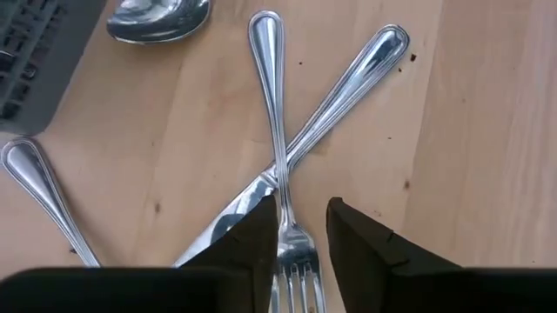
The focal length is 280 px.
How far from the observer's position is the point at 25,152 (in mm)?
156

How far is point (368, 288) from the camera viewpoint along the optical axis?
0.225 ft

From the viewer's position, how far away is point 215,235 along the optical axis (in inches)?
5.77

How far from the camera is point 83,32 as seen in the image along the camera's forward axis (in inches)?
6.65

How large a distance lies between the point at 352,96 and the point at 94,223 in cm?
15.8

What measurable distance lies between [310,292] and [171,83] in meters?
0.136

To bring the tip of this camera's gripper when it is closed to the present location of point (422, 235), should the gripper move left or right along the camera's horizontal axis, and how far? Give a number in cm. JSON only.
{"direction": "right", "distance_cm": 6.3}

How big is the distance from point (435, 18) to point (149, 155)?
0.577 feet

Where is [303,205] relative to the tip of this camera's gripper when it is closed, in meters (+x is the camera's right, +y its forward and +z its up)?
(0.002, 0.039, -0.005)

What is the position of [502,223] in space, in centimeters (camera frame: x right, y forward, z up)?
(11.3, 14.3, -3.3)

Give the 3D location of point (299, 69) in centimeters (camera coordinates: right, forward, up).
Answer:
(1.1, 15.6, 5.0)

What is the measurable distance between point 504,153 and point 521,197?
0.024m

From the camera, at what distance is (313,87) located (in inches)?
6.08

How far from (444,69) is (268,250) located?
0.142m

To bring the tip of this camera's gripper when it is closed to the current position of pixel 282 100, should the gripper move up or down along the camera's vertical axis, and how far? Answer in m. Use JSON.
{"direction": "up", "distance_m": 0.051}

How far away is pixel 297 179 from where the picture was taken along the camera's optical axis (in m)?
0.150

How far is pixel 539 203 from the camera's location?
0.467 feet

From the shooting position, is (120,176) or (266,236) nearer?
(266,236)

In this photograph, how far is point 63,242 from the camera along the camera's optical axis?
0.155 metres

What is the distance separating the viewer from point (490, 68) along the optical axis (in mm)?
150

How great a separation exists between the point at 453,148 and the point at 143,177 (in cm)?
16.8

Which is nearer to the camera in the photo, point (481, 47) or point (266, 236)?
point (266, 236)

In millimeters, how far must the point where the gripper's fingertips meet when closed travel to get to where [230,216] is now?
53

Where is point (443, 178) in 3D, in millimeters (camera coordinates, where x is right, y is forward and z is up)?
(85, 146, -10)

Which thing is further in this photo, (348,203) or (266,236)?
(348,203)
